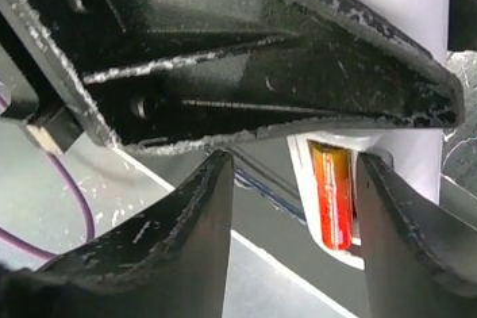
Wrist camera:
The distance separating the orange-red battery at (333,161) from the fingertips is 0.01 m.
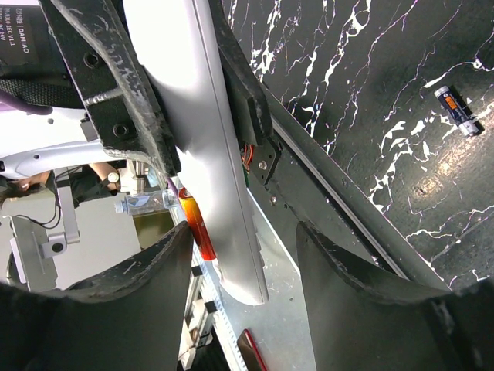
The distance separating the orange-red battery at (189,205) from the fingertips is 0.04 m.
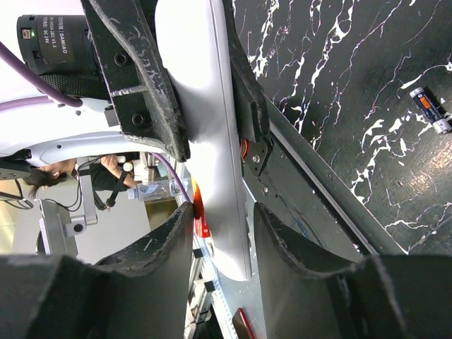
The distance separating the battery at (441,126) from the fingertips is 0.19 m.
